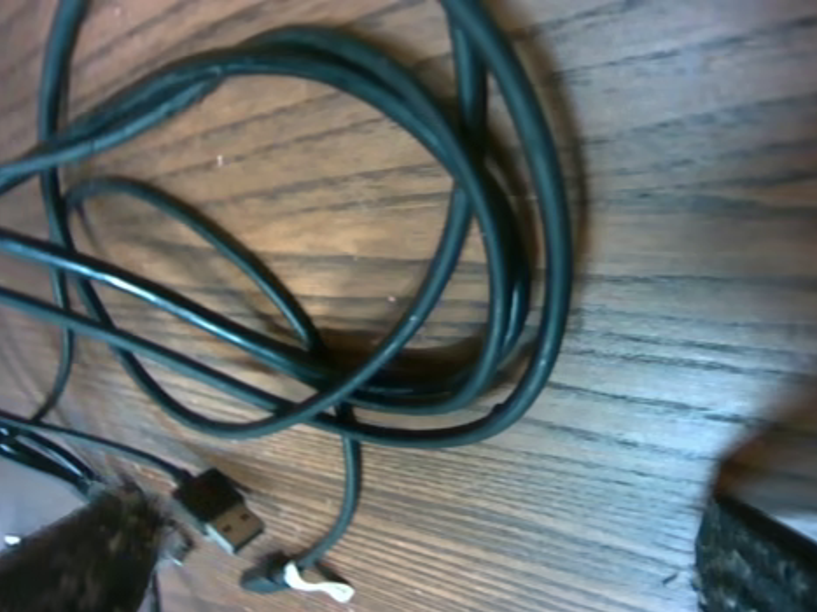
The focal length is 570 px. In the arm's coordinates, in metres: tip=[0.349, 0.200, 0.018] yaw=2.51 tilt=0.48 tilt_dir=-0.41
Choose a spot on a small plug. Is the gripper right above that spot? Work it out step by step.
Small plug: at (209, 497)
Spot straight below the gripper: (487, 437)
Error right in the image: about -0.087 m
Error up in the image: about -0.059 m
Image right, in the arm's axes = (cos(yaw), sin(yaw)) = (cos(2.51), sin(2.51)) = (-0.807, 0.590)
Image up, in the arm's axes = (-sin(yaw), cos(yaw)) = (-0.590, -0.807)
Move = error right * image right + error up * image up = -0.087 * (-0.807, 0.590) + (-0.059) * (-0.590, -0.807) = (0.105, -0.004) m
Target = tip + move = (0.349, 0.200) + (0.105, -0.004) = (0.454, 0.196) m
Distance to move = sqrt(0.105^2 + (-0.004)^2) = 0.105 m
Lined up (within 0.02 m)? 0.105 >= 0.02, so no
